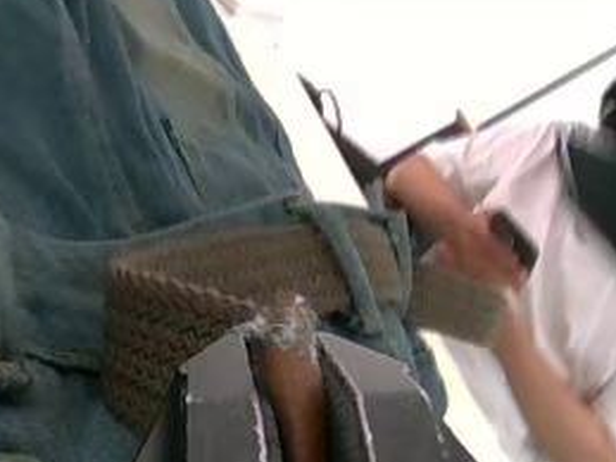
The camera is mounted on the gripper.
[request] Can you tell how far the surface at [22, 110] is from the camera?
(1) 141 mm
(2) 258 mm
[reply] (2) 258 mm
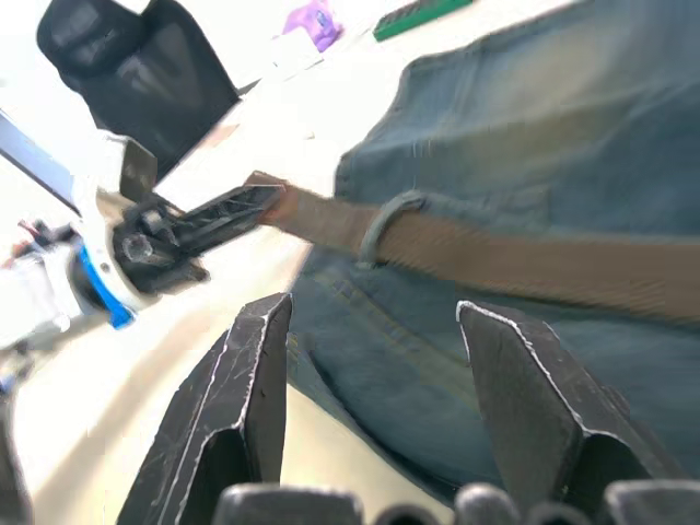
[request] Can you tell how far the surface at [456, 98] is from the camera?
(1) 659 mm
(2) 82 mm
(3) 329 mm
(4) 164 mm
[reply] (3) 329 mm
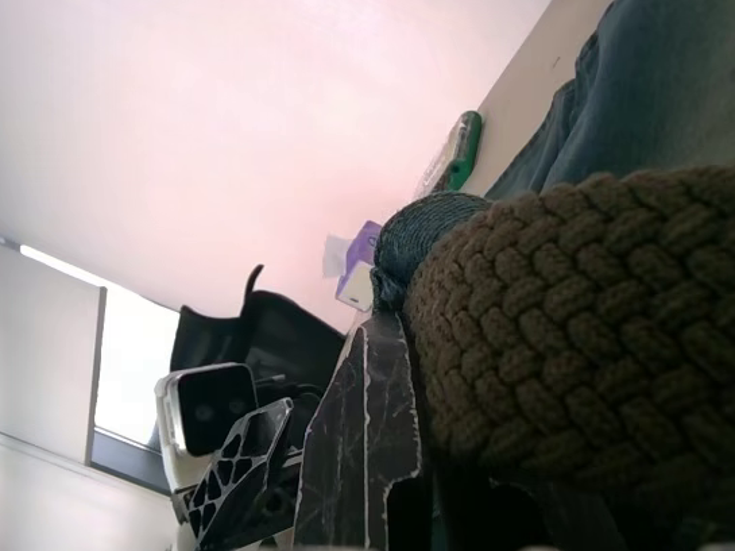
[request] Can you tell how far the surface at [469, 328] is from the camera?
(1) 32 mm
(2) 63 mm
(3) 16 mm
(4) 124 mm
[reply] (2) 63 mm
